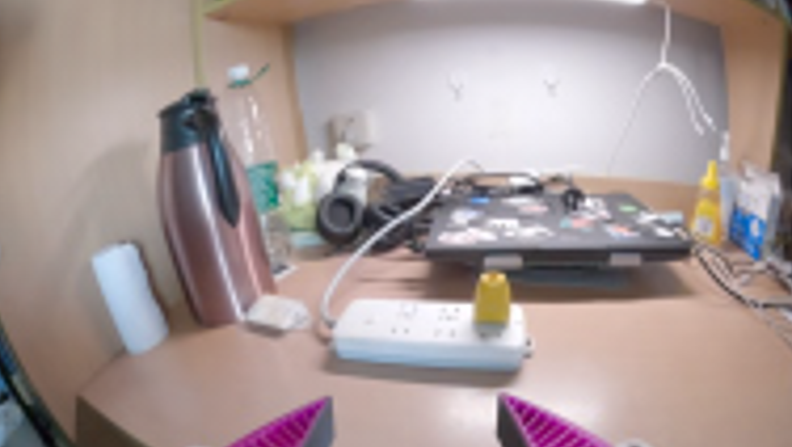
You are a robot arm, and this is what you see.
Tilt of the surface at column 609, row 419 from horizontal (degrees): 0 degrees
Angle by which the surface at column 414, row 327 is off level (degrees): 1 degree
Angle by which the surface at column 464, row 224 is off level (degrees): 1 degree
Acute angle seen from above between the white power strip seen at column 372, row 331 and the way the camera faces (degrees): 74 degrees
